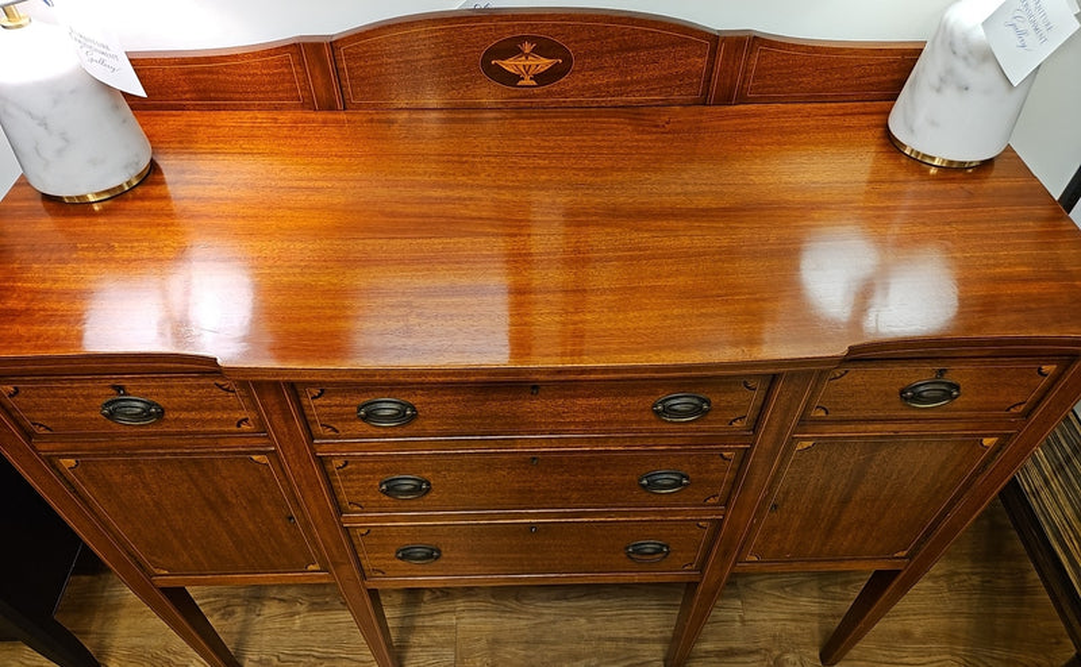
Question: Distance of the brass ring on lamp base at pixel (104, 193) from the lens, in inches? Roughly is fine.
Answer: approx. 64 in

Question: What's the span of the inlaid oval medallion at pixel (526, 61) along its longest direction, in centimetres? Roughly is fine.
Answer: approx. 14 cm

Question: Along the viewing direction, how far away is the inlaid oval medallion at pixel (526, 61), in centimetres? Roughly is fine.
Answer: approx. 173 cm

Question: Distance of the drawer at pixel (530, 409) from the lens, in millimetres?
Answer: approx. 1563 mm

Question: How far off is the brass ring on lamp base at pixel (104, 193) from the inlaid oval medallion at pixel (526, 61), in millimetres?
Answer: approx. 669 mm

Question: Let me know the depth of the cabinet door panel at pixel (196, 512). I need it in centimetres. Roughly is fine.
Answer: approx. 173 cm

